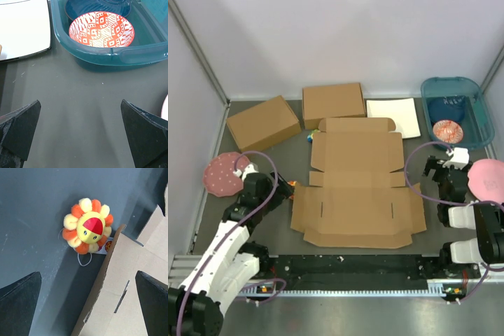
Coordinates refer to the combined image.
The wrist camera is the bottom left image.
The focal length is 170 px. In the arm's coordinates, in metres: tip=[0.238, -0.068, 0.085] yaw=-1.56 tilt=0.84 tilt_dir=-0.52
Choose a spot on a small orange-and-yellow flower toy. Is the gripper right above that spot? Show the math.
Small orange-and-yellow flower toy: pixel (88, 226)
Going straight down, the gripper lands at: (60, 260)
Gap right in the picture ≈ 0.028 m
Gap up in the picture ≈ 0.043 m
Picture right, in the arm's axes = (cos(yaw), sin(yaw)) = (cos(-1.56), sin(-1.56)) = (0.011, -1.000)
Picture up, in the arm's axes = (-sin(yaw), cos(yaw)) = (1.000, 0.011)
Move = gap right * picture right + gap up * picture up = 0.028 * (0.011, -1.000) + 0.043 * (1.000, 0.011) = (0.043, -0.028) m
Target = tip + move = (0.238, -0.068) + (0.043, -0.028) = (0.281, -0.096) m
Length of the move = sqrt(0.043^2 + (-0.028)^2) = 0.051 m
Lined up (within 0.02 m)? 0.051 >= 0.02, so no
